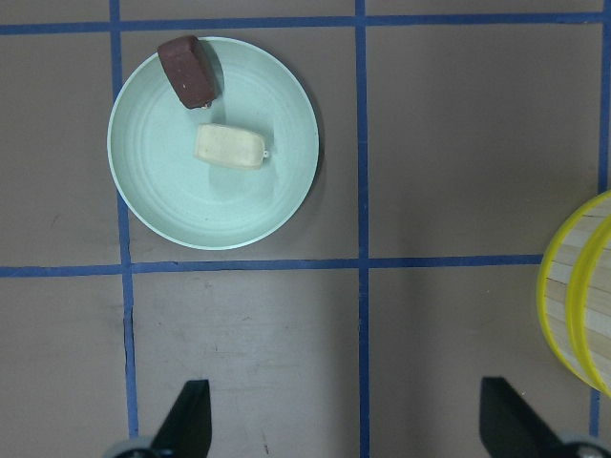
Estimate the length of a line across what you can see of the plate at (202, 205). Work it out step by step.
Real span ~ 20.1 cm
Opposite edges: (114, 178), (313, 111)
Apparent span = sqrt((313 - 114)**2 + (178 - 111)**2) = 210 px
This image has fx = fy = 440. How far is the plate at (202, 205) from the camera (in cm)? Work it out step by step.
Distance = focal length * real span / apparent span = 440 * 20.1 / 210 = 42.1 cm
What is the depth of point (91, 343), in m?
0.456
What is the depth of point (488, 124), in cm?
44.1
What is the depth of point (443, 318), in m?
0.454
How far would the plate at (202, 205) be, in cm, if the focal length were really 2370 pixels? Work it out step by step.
Distance = focal length * real span / apparent span = 2370 * 20.1 / 210 = 226.8 cm
